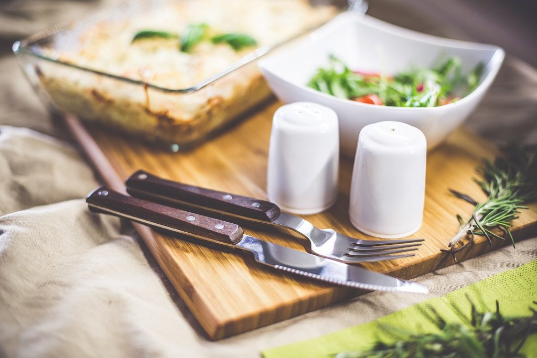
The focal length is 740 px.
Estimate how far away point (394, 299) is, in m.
0.439
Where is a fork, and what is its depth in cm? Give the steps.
Pixel: (267, 215)
Edge pixels: (128, 179), (413, 253)
Size in the image = sqrt((413 - 128)**2 + (253 - 179)**2) = 294 px
Actual size ~ 18.6 cm
Depth = focal length * actual size / size in the image = 740 * 18.6 / 294 = 46.8 cm
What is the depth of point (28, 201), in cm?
50.9
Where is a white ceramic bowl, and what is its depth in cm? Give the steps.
Pixel: (383, 58)
Edge pixels: (259, 63), (493, 80)
Size in the image = sqrt((493 - 259)**2 + (80 - 63)**2) = 235 px
Actual size ~ 18.5 cm
Depth = focal length * actual size / size in the image = 740 * 18.5 / 235 = 58.3 cm
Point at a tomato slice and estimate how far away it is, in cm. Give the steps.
Pixel: (369, 99)
Edge pixels: (352, 98), (382, 100)
Size in the image = sqrt((382 - 352)**2 + (100 - 98)**2) = 30 px
Actual size ~ 2.1 cm
Depth = focal length * actual size / size in the image = 740 * 2.1 / 30 = 51.8 cm
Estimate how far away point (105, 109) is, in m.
0.552
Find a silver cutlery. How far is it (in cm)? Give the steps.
Pixel: (244, 242)
Edge pixels: (88, 197), (427, 291)
Size in the image = sqrt((427 - 88)**2 + (291 - 197)**2) = 352 px
Actual size ~ 21.2 cm
Depth = focal length * actual size / size in the image = 740 * 21.2 / 352 = 44.6 cm
